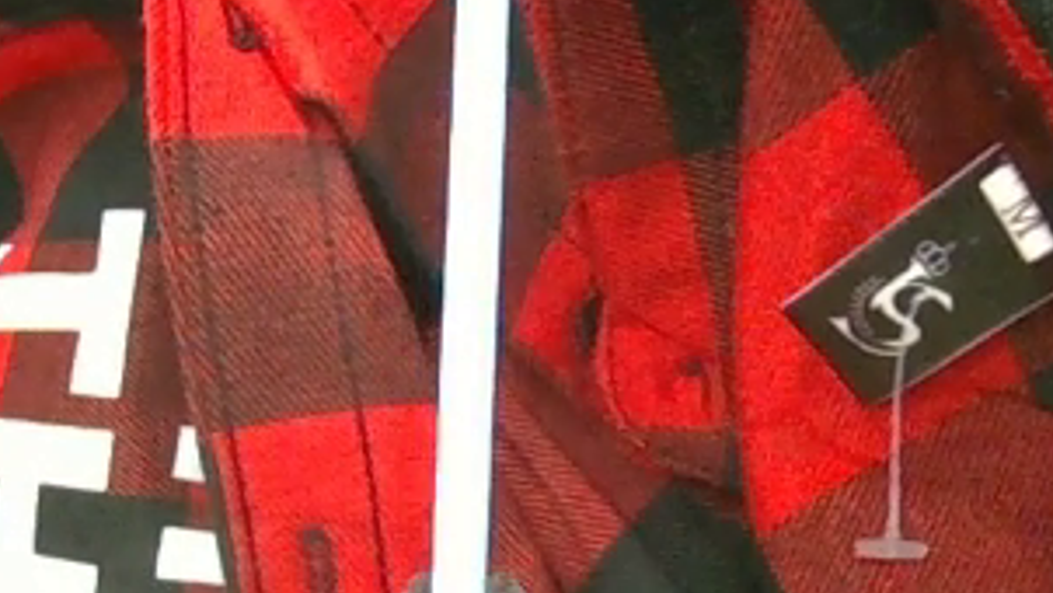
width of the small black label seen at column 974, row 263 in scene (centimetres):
1.6
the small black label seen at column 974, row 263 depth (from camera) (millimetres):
147
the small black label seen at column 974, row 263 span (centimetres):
2.9
